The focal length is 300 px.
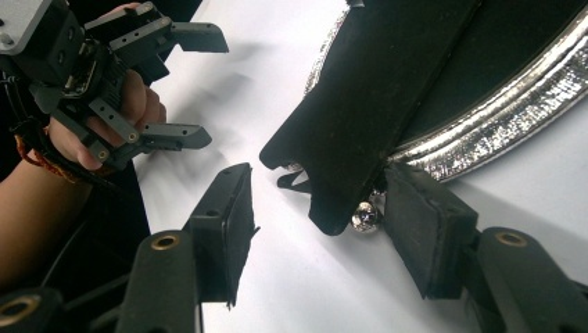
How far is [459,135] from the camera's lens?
9.9cm

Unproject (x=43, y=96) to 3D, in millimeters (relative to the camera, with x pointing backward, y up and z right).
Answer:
(-201, 47, -168)

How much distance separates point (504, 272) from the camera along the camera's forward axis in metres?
0.054

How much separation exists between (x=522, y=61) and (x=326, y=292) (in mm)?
102

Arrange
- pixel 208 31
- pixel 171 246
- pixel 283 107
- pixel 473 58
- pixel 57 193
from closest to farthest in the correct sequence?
1. pixel 171 246
2. pixel 473 58
3. pixel 283 107
4. pixel 208 31
5. pixel 57 193

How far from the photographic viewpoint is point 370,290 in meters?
0.105

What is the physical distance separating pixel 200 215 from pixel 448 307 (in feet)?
0.232

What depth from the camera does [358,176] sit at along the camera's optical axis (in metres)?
0.098

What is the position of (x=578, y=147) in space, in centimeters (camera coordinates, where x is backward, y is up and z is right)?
(-8.1, 0.5, 7.7)

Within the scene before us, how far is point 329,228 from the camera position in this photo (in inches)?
4.44

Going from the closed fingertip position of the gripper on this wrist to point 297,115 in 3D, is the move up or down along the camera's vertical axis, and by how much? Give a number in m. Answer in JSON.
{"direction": "up", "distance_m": 0.030}

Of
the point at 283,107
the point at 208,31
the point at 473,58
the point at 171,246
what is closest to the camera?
the point at 171,246

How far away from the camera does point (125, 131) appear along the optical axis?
19.6 centimetres

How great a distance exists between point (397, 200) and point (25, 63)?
0.218 m

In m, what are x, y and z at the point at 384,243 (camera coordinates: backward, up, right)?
(-0.108, -0.028, 0.033)

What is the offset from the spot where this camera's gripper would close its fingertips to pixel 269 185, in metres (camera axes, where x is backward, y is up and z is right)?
(-0.055, -0.004, -0.022)

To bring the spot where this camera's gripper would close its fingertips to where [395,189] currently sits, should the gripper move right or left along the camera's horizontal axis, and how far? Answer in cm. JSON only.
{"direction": "right", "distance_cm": 2.0}

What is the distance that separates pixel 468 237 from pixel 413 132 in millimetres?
47

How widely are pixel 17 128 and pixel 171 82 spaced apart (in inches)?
7.30

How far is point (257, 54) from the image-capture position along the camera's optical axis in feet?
0.810

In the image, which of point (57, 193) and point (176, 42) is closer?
point (176, 42)

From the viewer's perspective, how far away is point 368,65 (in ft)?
0.409

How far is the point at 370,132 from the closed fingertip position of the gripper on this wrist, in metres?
0.029

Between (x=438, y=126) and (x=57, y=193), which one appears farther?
(x=57, y=193)

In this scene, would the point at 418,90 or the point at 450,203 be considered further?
the point at 418,90

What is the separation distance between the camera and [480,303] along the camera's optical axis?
6.0cm

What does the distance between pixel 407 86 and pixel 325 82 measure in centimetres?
3.9
